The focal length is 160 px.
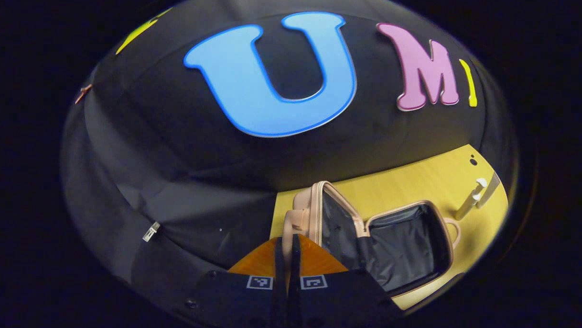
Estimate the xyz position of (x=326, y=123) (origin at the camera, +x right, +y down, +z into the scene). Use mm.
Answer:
(81, -107, 341)

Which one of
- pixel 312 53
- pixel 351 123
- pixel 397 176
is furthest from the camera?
pixel 397 176

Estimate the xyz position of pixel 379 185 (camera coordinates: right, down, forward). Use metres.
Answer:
(0.334, 0.092, 0.514)

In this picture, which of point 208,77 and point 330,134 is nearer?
point 208,77

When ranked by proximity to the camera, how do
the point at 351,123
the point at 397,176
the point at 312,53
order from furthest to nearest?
the point at 397,176
the point at 351,123
the point at 312,53

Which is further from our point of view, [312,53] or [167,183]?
[167,183]

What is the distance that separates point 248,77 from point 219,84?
0.06m

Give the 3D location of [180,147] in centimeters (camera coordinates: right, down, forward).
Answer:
(-31.4, -5.4, 35.6)

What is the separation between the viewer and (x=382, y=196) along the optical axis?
1.565 ft

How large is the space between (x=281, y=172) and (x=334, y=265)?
408 mm

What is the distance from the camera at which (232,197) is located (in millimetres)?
534

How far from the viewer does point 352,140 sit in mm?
382

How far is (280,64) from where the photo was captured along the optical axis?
240mm

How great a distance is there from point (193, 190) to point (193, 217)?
0.11m

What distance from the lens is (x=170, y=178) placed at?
1.327 ft

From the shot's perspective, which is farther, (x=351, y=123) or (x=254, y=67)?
(x=351, y=123)

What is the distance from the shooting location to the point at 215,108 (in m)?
0.29

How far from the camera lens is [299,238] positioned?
11.7cm

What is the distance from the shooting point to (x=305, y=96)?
29.2 cm

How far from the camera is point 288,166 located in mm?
455

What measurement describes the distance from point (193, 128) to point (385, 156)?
0.56 metres

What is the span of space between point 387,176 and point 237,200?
0.60m

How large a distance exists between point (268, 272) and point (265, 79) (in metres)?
0.32
